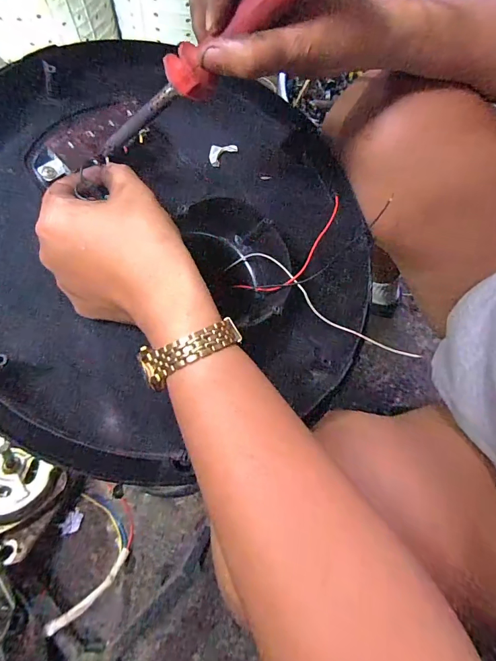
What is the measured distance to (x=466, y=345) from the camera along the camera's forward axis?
34.6 cm

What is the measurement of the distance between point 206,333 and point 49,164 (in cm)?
17.9

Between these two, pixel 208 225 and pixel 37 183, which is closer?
pixel 37 183

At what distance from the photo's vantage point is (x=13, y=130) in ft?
0.763

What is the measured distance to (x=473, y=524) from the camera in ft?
0.919

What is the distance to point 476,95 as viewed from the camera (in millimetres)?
271

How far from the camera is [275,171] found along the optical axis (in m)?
0.326

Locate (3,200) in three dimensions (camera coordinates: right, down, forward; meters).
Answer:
(-0.174, -0.095, 0.240)

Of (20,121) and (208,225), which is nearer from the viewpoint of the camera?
(20,121)

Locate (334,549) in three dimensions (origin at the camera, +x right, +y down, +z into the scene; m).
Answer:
(0.031, 0.078, 0.171)

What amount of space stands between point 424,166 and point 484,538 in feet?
0.822

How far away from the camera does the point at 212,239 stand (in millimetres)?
317

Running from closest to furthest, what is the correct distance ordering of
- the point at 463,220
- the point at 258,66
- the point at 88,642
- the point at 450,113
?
the point at 258,66
the point at 450,113
the point at 463,220
the point at 88,642

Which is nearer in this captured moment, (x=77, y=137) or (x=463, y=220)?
(x=77, y=137)

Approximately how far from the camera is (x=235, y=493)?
0.177m

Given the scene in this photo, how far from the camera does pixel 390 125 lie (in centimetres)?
27.4

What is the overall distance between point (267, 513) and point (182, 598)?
552 mm

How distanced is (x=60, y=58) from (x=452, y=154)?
31.6 centimetres

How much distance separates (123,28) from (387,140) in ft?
1.993

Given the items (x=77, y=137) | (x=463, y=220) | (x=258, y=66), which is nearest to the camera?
(x=258, y=66)

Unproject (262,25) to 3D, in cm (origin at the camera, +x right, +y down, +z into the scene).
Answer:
(0.7, -15.4, 16.2)

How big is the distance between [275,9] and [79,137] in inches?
6.11

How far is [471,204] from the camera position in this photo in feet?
1.043
